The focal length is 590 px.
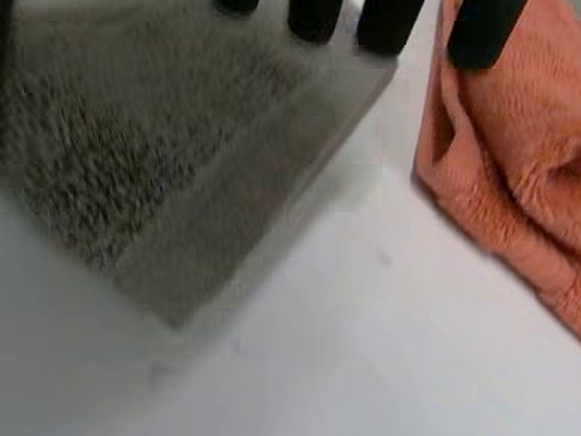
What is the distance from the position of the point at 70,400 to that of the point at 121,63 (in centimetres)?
10.0

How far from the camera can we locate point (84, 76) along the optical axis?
6.37 inches

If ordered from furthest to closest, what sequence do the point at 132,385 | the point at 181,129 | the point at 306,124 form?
the point at 306,124, the point at 181,129, the point at 132,385

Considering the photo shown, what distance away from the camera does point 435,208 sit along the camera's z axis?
0.784 ft

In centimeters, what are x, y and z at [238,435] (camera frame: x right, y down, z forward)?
(-1.2, 5.1, 14.0)

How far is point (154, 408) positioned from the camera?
5.14 inches

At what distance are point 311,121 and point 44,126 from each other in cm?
10.2

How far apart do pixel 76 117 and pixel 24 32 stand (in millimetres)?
30

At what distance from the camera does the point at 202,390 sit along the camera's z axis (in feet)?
0.458

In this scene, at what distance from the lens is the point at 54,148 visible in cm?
14.5

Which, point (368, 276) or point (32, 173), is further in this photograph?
point (368, 276)

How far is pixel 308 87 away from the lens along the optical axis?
0.227 metres

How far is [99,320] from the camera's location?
132mm

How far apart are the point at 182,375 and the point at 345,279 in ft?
0.223

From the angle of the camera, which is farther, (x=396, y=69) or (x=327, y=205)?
(x=396, y=69)

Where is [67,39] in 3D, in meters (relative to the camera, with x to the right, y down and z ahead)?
(-0.065, -0.052, 0.164)

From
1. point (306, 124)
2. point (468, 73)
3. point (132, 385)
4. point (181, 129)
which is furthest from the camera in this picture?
point (468, 73)

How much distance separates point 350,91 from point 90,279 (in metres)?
0.147

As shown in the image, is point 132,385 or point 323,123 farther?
point 323,123

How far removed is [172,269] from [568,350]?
17.5 centimetres

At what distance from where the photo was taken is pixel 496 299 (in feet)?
0.768

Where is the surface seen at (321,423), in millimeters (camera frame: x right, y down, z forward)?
(8, 53, 156)

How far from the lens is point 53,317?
126 millimetres
